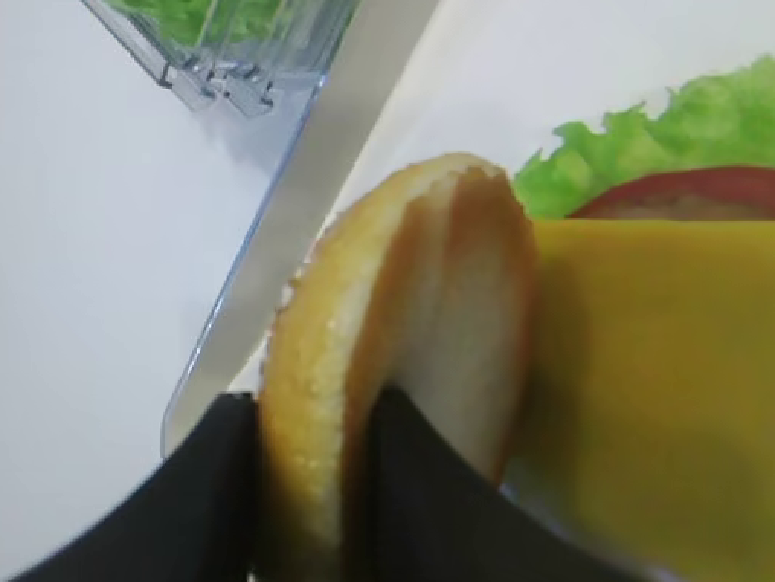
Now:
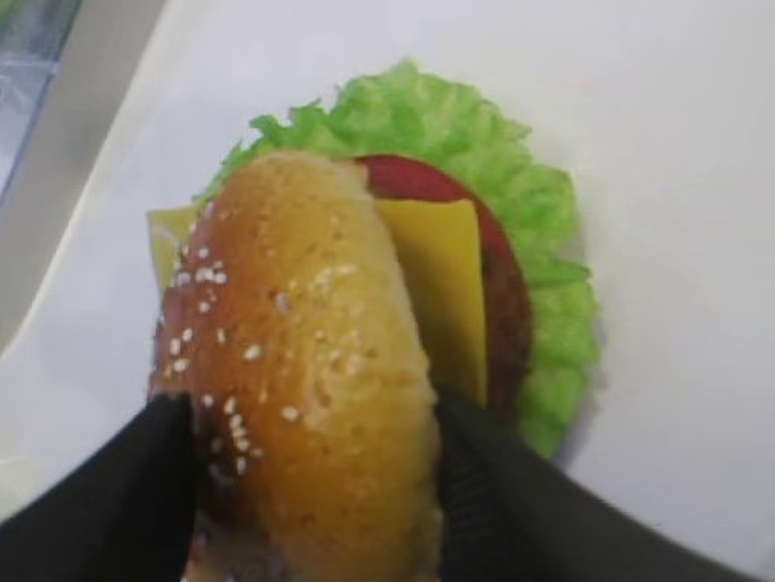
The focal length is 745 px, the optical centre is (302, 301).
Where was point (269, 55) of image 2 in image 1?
[561, 55]
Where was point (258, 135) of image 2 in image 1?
[560, 143]
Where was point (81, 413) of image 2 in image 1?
hidden
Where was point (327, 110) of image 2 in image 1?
[652, 115]
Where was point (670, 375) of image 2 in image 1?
out of view
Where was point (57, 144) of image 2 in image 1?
[317, 155]
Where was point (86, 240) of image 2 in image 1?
hidden
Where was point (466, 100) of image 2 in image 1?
out of view
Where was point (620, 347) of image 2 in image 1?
out of view
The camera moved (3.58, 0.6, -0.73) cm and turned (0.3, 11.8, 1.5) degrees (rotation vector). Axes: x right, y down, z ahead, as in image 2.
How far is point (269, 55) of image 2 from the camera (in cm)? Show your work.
Match in image 1: (561, 55)
Lens distortion: small
Corrected for the turn = (561, 55) rotated by (-0.3, -11.8, -1.5) degrees = (392, 66)
Parallax in x = 392 - 269 = 123 px
Pixels from centre = 392 - 302 = 90 px
Depth = (focal length * move right - pixels from centre * move ahead) / parallax = (745 * 3.58 - 90 * (-0.73)) / 123 = (2667.1 - (-65.7)) / 123 = 2732.8 / 123 = 22.2 cm
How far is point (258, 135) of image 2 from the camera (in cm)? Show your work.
Match in image 1: (560, 143)
Lens distortion: small
Corrected for the turn = (560, 143) rotated by (-0.3, -11.8, -1.5) degrees = (393, 150)
Parallax in x = 393 - 258 = 135 px
Pixels from centre = 393 - 302 = 91 px
Depth = (focal length * move right - pixels from centre * move ahead) / parallax = (745 * 3.58 - 91 * (-0.73)) / 135 = (2667.1 - (-66.43)) / 135 = 2733.53 / 135 = 20.2 cm
